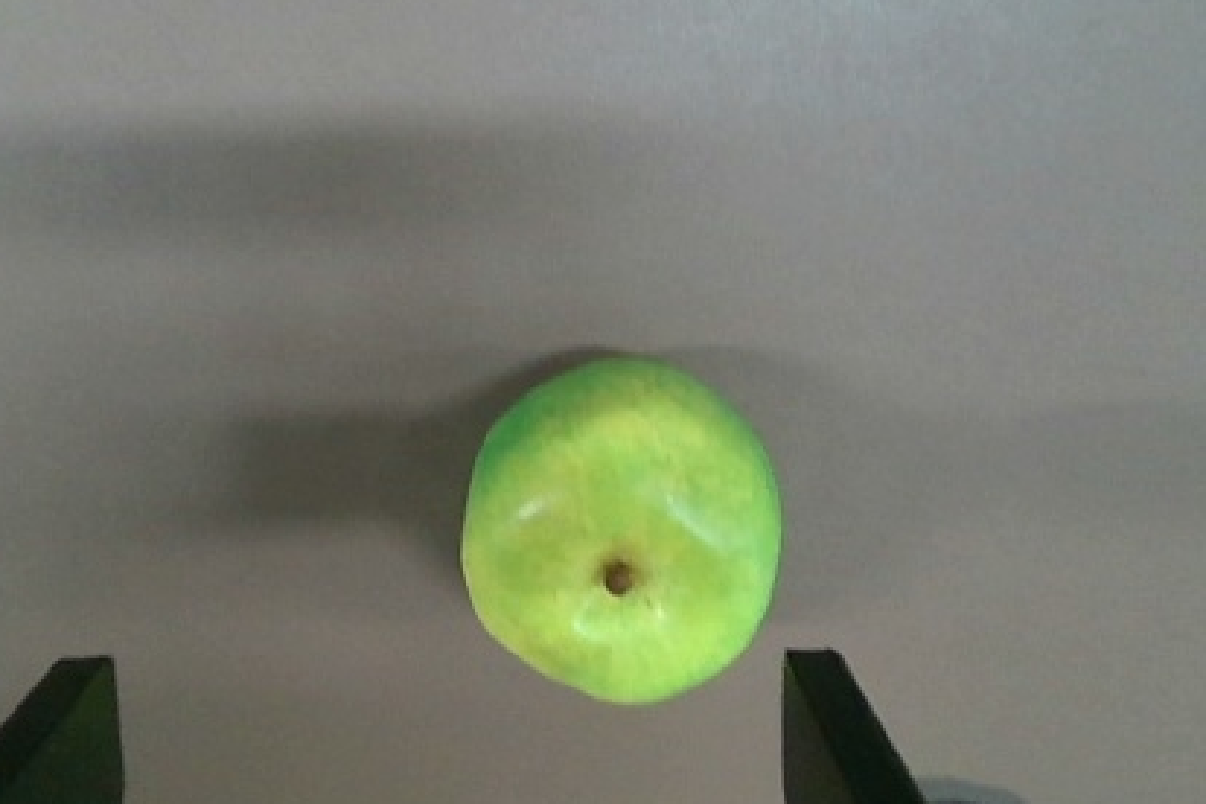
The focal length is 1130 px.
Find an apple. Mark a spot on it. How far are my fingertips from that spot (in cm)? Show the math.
Where the fingertips would meet: pixel (451, 674), depth: about 16.4 cm
Apple: pixel (624, 531), depth: about 25.1 cm
Ahead = object depth - fingertip depth = 25.1 - 16.4 = 8.7 cm
Right of the fingertips: about 3.3 cm
Down from the fingertips: about 0.0 cm
Total distance = sqrt(ahead^2 + right^2 + down^2) = sqrt(8.7^2 + 3.3^2 + 0.0^2) = 9.3 cm
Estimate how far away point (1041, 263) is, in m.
0.298
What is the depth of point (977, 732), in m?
0.325
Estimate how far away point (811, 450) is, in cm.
31.2
